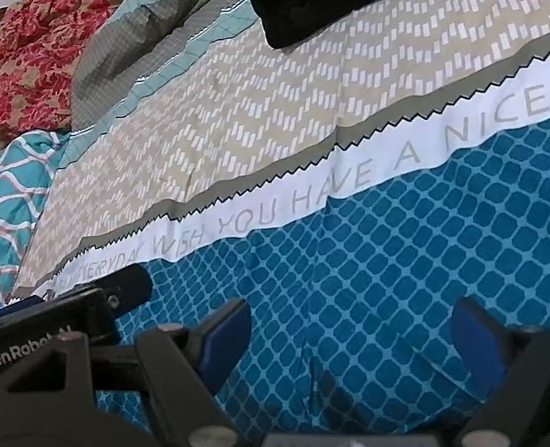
Prompt: Distance of the spot at pixel (394, 128) from the lens?
Response: Approximately 0.261 m.

Prompt: For this image, determine the depth of the spot at pixel (426, 33).
Response: Approximately 0.292 m.

Prompt: In this photo, does the spot at pixel (403, 93) lie less than 0.2 m from the point the shot was taken from?
Response: No.

Prompt: What's the z-distance of the spot at pixel (530, 242) from the camera?
Response: Approximately 0.163 m.

Prompt: Tell me the distance between the camera and the spot at pixel (287, 54).
Response: Approximately 0.422 m.

Prompt: Find which of the spot at pixel (368, 341) and the spot at pixel (186, 339) lies farther from the camera.
Response: The spot at pixel (368, 341).

